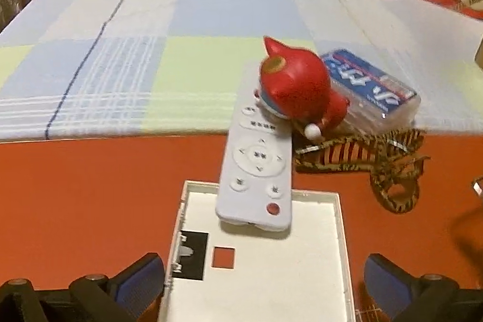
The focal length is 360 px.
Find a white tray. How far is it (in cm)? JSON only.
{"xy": [260, 275], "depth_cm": 17.1}
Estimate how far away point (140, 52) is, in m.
0.301
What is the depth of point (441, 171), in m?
0.240
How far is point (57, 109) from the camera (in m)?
0.238
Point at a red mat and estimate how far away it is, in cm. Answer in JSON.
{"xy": [36, 213], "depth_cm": 17.7}
